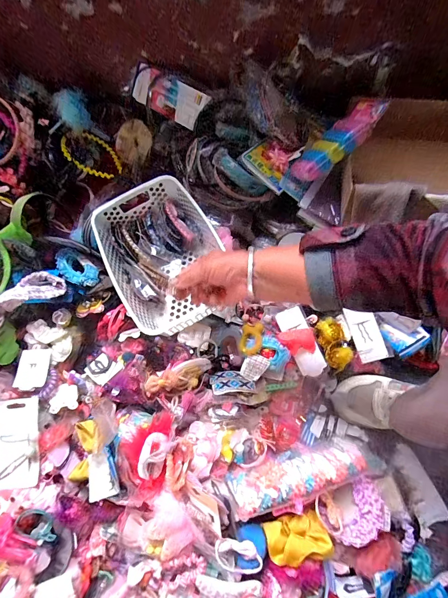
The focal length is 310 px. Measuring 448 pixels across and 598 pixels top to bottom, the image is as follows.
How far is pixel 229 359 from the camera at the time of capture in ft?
1.974

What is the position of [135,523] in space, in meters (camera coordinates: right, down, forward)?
(-0.127, 0.320, 0.436)

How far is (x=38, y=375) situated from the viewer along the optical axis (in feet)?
1.643

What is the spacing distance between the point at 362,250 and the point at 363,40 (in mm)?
689

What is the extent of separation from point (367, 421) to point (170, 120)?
2.602 feet

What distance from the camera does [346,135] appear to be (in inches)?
21.12

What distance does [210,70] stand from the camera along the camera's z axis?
0.752 m

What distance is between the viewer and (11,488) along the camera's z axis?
1.481ft

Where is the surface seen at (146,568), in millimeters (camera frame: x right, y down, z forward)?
(-109, 376, 427)

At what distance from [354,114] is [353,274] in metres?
0.405

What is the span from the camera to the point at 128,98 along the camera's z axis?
77.0 centimetres

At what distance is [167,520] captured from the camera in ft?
1.323

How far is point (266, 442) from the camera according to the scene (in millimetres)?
496

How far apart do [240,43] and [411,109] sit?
0.416 meters

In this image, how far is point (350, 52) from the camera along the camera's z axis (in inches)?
29.51

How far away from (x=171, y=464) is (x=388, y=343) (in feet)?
1.421

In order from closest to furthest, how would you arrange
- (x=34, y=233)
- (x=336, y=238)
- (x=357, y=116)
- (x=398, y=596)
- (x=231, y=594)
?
1. (x=336, y=238)
2. (x=231, y=594)
3. (x=398, y=596)
4. (x=357, y=116)
5. (x=34, y=233)

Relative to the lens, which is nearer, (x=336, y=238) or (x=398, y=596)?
(x=336, y=238)

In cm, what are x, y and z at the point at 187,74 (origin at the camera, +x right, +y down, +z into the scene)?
(-9.0, -55.6, 75.7)

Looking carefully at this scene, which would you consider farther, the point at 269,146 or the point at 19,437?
the point at 269,146

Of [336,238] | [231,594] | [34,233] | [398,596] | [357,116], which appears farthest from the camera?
[34,233]

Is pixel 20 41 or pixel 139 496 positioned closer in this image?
pixel 139 496

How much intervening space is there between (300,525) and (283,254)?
1.221 feet
